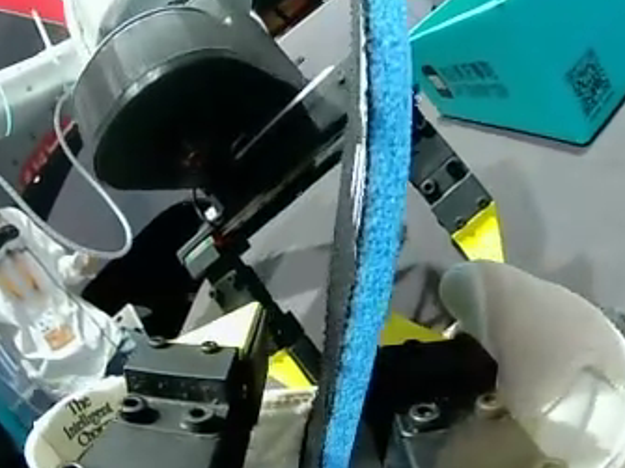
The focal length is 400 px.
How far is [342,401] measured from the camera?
0.072 meters

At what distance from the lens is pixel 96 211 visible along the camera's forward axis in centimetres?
261.0

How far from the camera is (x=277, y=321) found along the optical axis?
0.589 ft

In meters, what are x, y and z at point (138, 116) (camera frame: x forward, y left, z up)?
(0.104, 0.051, 0.033)

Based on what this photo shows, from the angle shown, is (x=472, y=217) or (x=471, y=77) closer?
(x=472, y=217)

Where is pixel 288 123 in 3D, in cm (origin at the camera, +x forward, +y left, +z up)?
(15.3, 1.0, 4.4)

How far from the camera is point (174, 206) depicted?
2625 mm

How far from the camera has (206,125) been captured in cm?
13.0

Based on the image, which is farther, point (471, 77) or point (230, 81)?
point (471, 77)

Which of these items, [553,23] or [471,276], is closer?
[471,276]

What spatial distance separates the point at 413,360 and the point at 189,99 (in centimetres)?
9.7

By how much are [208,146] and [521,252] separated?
0.227 meters

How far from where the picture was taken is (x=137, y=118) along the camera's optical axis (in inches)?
4.12

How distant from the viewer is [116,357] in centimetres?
110.8

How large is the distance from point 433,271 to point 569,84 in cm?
19.3

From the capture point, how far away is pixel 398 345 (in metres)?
0.092

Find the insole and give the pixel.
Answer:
(359, 200)

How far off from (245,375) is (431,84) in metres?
0.518
